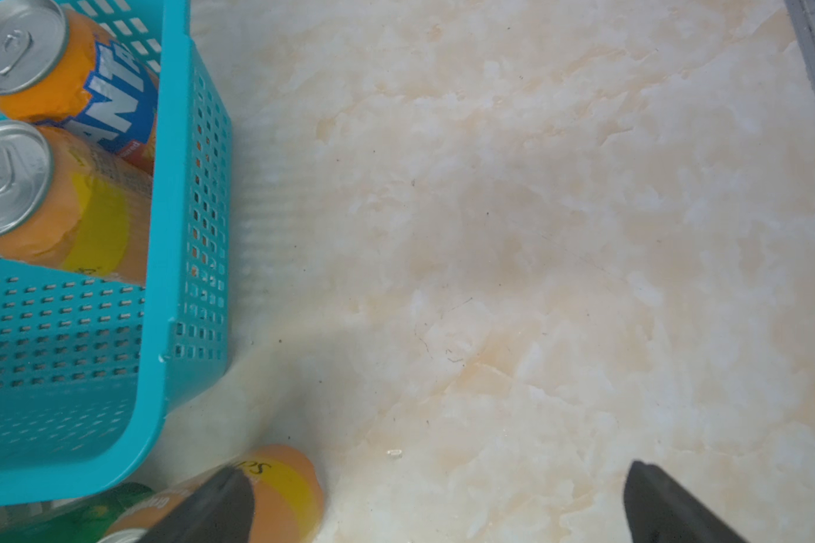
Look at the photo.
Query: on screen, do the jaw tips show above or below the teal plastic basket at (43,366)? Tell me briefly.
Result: The jaw tips appear below the teal plastic basket at (43,366) in the image.
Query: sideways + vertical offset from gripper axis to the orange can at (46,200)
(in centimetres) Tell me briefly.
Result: The offset is 18.0 centimeters left and 2.6 centimeters up.
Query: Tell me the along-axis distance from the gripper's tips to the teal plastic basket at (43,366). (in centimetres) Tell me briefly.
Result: 15.0 centimeters from the fingertips.
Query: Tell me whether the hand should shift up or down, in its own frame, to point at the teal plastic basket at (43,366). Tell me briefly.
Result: The gripper should go down.
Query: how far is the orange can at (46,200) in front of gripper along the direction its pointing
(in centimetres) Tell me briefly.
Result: Roughly 10.4 centimeters.
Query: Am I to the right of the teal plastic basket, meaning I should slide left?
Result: yes
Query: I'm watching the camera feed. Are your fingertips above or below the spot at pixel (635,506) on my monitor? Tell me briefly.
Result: The fingertips appear above the spot at pixel (635,506) in the image.
